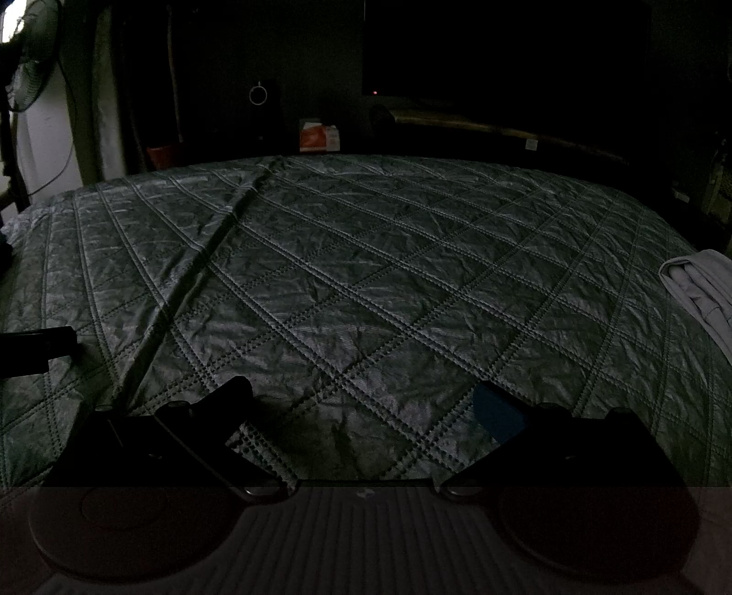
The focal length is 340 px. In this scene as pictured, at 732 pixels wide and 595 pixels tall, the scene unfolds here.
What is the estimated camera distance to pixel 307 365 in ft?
0.560

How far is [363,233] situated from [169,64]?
103.0cm

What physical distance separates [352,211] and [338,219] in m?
0.022

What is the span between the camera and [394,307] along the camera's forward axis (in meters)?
0.207

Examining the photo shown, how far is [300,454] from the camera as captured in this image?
0.132 meters

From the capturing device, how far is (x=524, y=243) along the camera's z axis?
281 mm

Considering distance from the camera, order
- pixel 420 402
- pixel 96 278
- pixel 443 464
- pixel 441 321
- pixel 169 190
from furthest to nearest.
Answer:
1. pixel 169 190
2. pixel 96 278
3. pixel 441 321
4. pixel 420 402
5. pixel 443 464

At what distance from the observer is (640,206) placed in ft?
1.393

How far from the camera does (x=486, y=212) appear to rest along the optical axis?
0.327 m

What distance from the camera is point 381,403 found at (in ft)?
0.503

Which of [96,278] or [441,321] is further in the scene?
[96,278]

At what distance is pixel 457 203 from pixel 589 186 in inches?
12.36

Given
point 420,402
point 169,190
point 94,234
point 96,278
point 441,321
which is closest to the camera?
point 420,402

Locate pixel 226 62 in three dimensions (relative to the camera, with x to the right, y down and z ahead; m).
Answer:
(-0.438, -0.796, 0.847)

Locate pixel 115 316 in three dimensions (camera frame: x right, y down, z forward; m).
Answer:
(-0.173, 0.008, 0.195)

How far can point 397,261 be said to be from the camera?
0.818 ft

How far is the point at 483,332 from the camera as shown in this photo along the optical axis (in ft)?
0.624

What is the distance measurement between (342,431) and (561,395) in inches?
4.49

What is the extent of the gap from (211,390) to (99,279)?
0.589ft

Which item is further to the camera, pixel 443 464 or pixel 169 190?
pixel 169 190

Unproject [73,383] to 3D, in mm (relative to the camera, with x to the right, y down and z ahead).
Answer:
(-173, 47, 148)

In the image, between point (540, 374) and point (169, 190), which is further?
point (169, 190)

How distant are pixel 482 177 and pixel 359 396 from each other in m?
0.373
